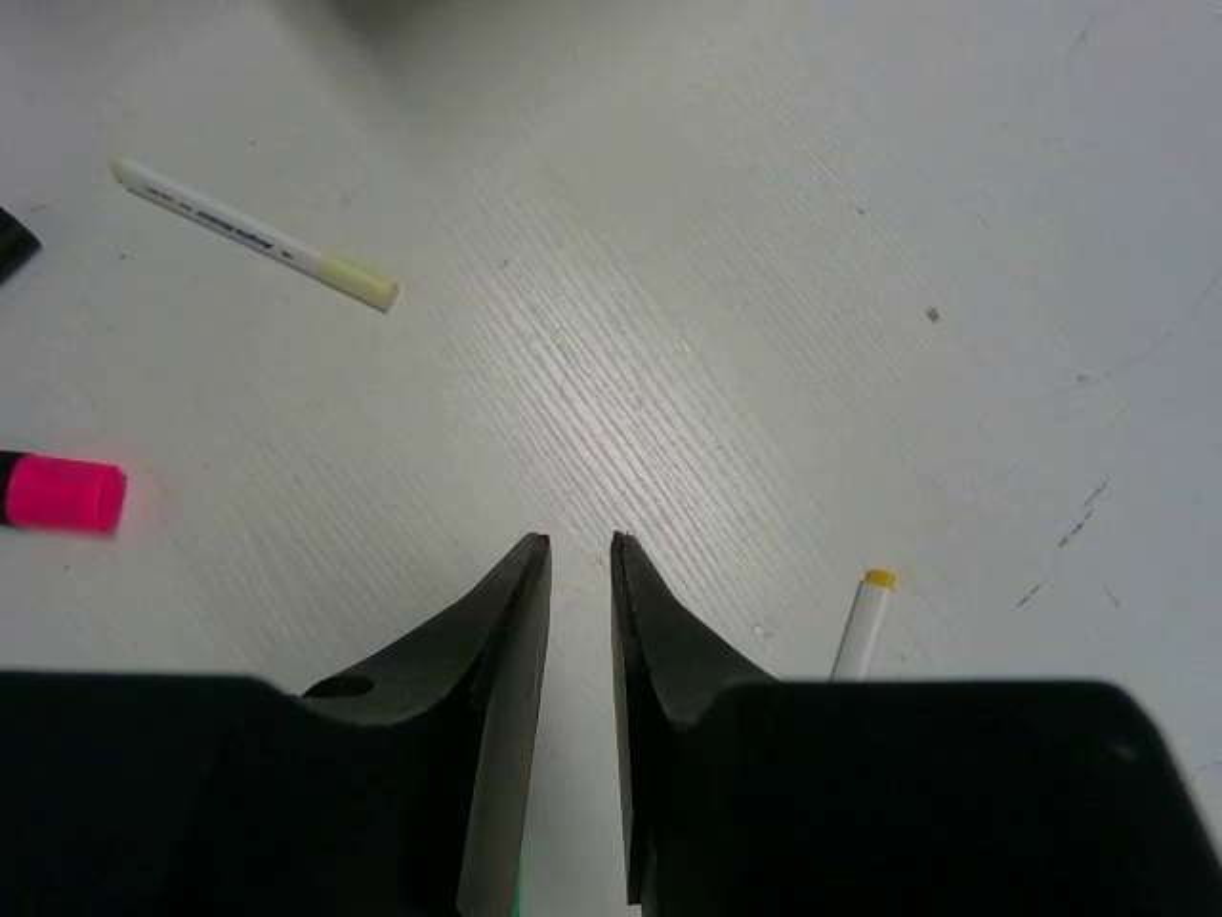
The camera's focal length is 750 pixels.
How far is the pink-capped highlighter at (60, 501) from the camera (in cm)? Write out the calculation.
Actual size ~ 2.7 cm
Endpoints: (58, 532), (64, 460)
Apparent size = sqrt((64 - 58)**2 + (532 - 460)**2) = 72 px
Depth = focal length * actual size / apparent size = 750 * 2.7 / 72 = 28.1 cm
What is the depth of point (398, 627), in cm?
29.1
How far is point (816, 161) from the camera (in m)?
0.331
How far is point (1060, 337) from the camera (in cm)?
33.2
